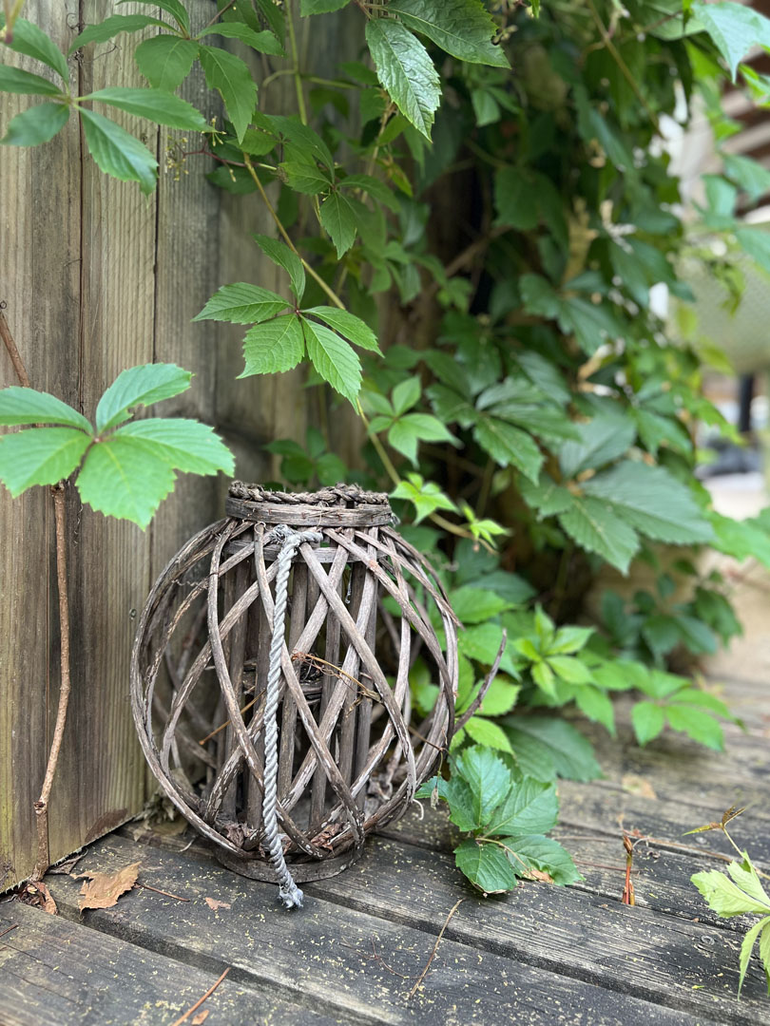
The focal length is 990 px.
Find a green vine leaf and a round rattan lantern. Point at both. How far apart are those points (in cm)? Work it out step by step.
Green vine leaf: at (153, 106), depth ≈ 64.6 cm
Round rattan lantern: at (317, 663), depth ≈ 73.9 cm
Gap in the image plane ≈ 39.0 cm
Depth gap = 73.9 − 64.6 = 9.3 cm
Total distance = √(gap in the image plane² + depth gap²) = √(39.0² + 9.3²) = 40.1 cm
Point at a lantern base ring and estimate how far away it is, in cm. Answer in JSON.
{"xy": [297, 867], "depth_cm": 75.4}
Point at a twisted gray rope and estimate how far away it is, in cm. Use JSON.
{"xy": [271, 712], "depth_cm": 68.5}
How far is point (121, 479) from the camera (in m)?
0.603
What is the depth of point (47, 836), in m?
0.742
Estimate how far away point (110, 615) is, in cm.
79.4
